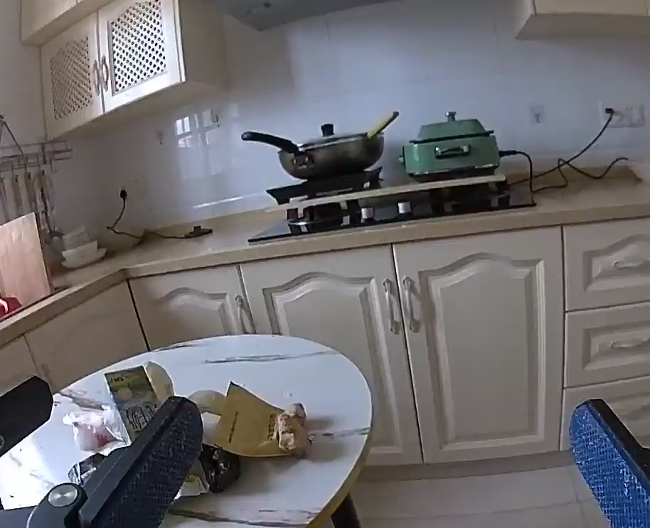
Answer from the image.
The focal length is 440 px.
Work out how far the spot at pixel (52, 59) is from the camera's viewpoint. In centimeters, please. 138.4
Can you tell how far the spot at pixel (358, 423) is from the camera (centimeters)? 42.1
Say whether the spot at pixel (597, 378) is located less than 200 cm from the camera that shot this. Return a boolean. true
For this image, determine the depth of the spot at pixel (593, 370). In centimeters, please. 94.2
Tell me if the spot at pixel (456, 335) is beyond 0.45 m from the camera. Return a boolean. true
